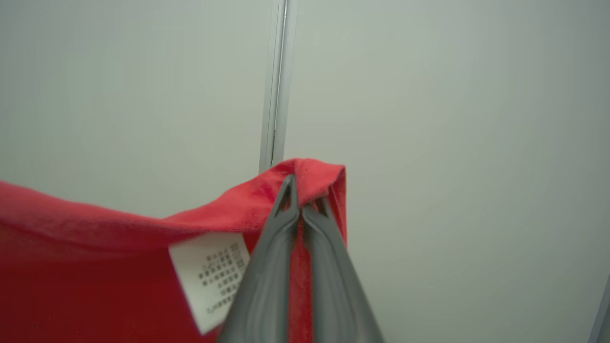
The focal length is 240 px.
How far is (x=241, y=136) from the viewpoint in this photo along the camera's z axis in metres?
0.71

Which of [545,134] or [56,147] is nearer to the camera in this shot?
[545,134]

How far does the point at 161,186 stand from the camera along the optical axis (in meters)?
0.73

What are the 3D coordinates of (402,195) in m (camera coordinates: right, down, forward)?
(0.293, 0.077, 0.687)

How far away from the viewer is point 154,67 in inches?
27.32

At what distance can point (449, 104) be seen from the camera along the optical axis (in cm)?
63.5

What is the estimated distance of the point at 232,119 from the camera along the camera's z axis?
704 millimetres

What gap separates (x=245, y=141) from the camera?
709mm

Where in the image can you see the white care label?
(209, 273)

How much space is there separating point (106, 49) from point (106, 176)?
39.8 centimetres

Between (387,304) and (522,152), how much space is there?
23.30 inches

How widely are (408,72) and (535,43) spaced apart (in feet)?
1.13

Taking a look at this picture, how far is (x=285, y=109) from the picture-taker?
69.6cm

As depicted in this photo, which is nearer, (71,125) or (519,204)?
(519,204)

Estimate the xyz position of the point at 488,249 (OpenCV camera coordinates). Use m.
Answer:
(0.549, 0.239, 0.673)

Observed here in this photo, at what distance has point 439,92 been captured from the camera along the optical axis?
0.64m

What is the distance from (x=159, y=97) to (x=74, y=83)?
11.42 inches
